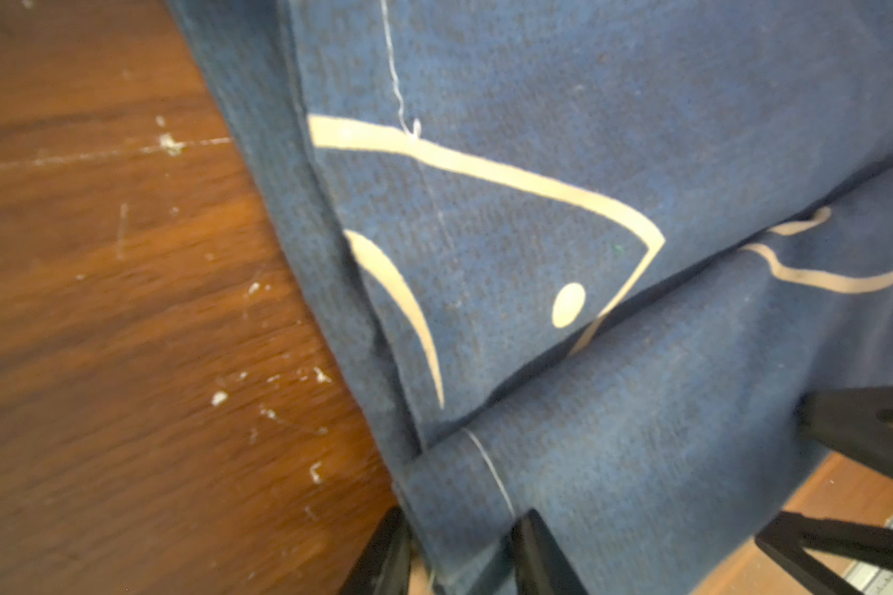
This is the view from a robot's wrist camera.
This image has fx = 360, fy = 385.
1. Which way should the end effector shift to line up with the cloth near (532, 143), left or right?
Should be right.
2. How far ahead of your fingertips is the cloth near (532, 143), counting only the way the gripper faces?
Looks like 1.2 inches.
